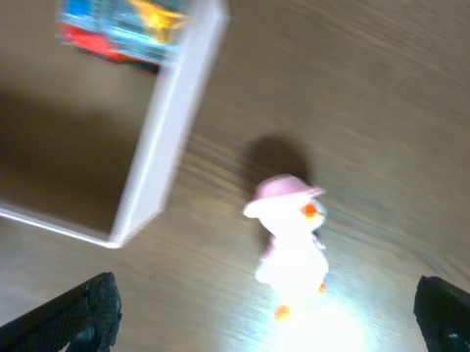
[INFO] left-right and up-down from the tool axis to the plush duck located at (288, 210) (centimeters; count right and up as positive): (1.3, -6.1)
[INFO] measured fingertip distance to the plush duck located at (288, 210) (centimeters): 16.1
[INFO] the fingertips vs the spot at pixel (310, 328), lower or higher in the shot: higher
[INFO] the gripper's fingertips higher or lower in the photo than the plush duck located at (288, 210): lower
